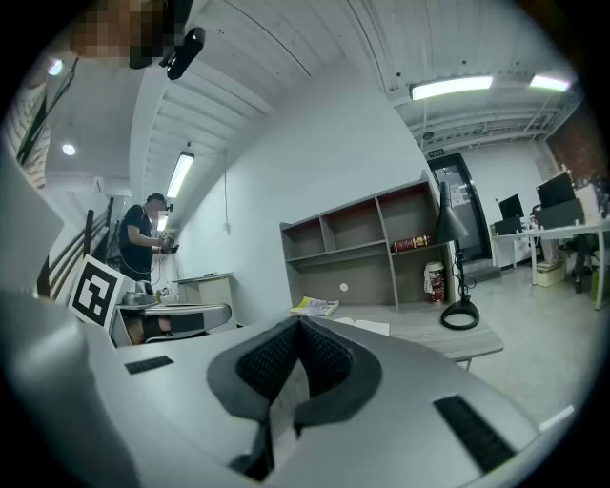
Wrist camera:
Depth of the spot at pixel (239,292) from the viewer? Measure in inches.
Around 59.2 in.

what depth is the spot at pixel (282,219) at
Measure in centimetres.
The spot at pixel (282,219) sits about 113.8 cm away.

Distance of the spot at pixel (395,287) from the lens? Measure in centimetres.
Roughly 55.5 cm from the viewpoint.

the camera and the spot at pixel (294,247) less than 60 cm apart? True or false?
false

